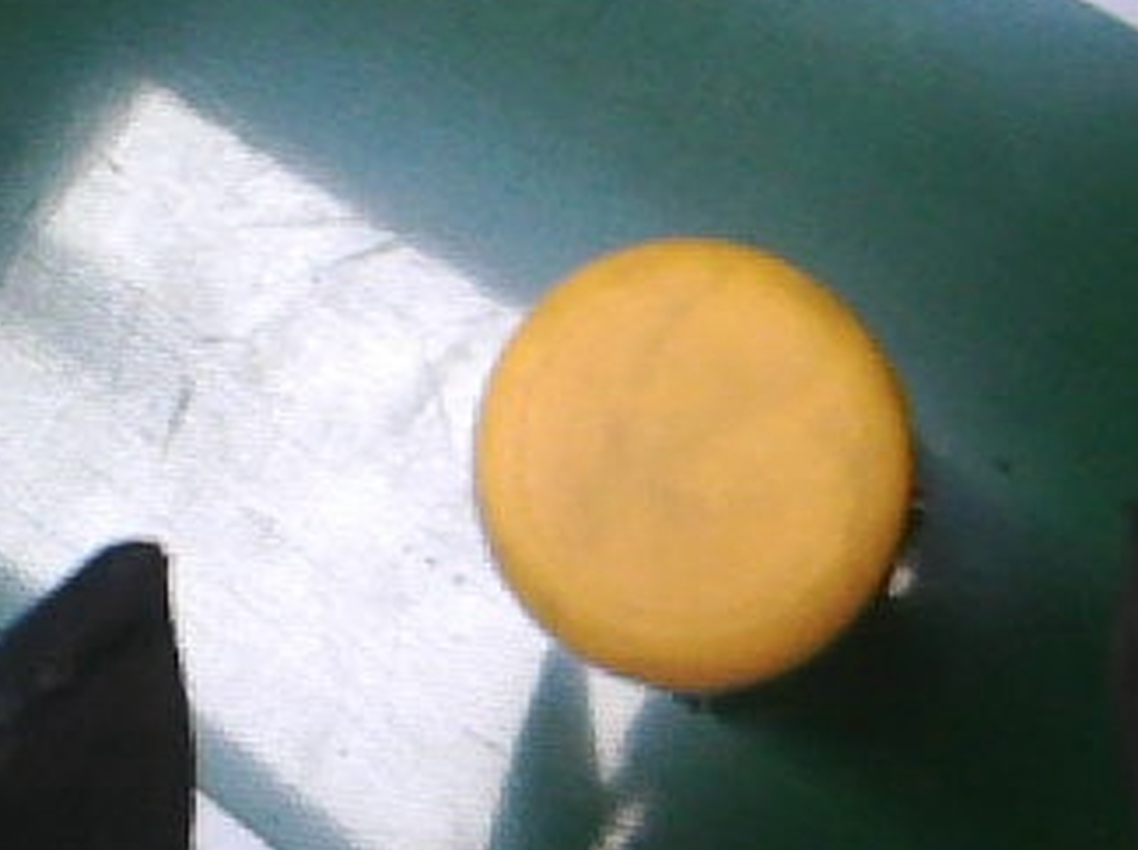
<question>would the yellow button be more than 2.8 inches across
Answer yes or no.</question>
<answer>No</answer>
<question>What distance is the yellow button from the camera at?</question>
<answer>5.9 inches</answer>
